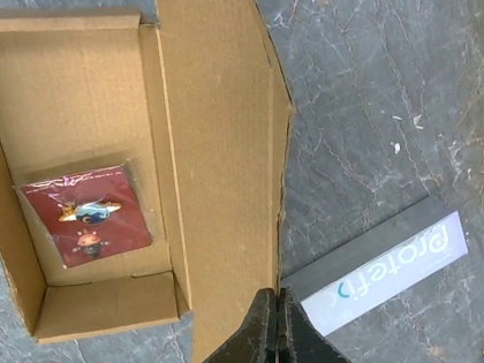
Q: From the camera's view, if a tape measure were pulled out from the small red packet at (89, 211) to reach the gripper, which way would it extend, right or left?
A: Right
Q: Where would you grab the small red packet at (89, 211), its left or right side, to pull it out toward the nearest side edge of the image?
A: Left
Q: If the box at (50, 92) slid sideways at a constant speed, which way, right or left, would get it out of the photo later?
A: Right
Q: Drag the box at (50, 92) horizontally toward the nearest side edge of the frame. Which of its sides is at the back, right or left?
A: Right
